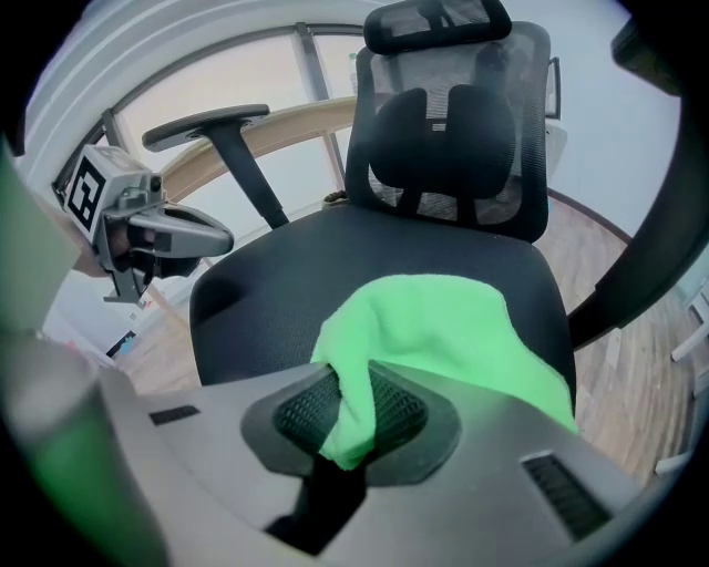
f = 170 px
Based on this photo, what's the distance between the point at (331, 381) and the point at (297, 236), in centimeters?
That's roughly 28.3 centimeters.
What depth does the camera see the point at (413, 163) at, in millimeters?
Its depth is about 314 millimeters.
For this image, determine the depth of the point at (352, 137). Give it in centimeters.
That's 35.4 centimeters.
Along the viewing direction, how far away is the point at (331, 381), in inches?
3.4 inches or so.
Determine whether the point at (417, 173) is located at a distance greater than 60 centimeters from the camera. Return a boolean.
false
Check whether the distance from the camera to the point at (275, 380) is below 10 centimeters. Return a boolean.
true
